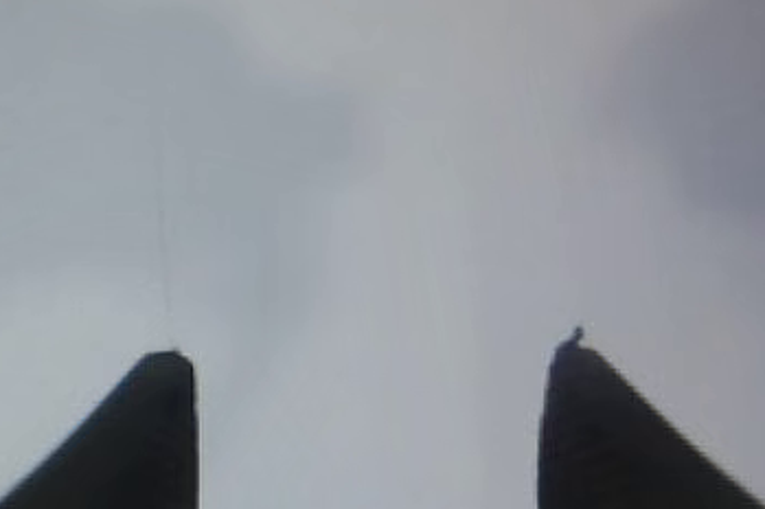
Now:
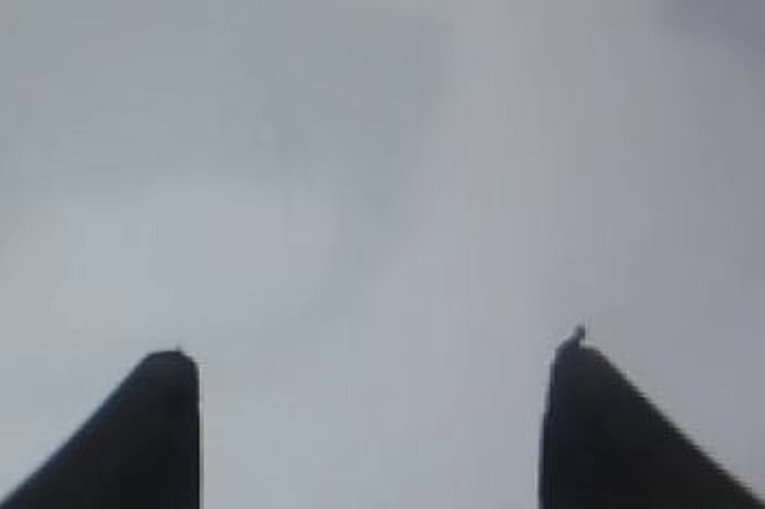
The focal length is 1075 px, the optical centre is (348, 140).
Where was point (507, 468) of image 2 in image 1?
out of view
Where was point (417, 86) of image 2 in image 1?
[303, 283]
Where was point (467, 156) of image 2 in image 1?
[346, 354]
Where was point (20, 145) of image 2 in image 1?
out of view
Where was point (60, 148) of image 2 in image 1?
out of view
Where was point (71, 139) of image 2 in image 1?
out of view
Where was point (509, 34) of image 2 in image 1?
[392, 239]
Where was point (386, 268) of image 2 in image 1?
[260, 461]
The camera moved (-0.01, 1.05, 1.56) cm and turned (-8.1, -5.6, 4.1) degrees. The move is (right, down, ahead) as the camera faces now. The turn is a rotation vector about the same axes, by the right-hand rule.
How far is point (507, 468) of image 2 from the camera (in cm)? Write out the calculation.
Same point in image 1: out of view, so can't triangulate
Depth by eye ~ 26.6 cm
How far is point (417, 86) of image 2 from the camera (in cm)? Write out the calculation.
Same point in image 1: (303, 283)
Lens distortion: small
Corrected for the turn = (303, 283) rotated by (8.1, 5.6, -4.1) degrees = (413, 129)
Disparity in y = 129 - 86 = 43 px
Pixels from centre = 129 - 140 = -11 px
Depth = (focal length * move down - pixels from centre * move ahead) / disparity = (1075 * 1.05 - (-11) * 1.56) / 43 = (1128.75 - (-17.16)) / 43 = 1145.91 / 43 = 26.6 cm
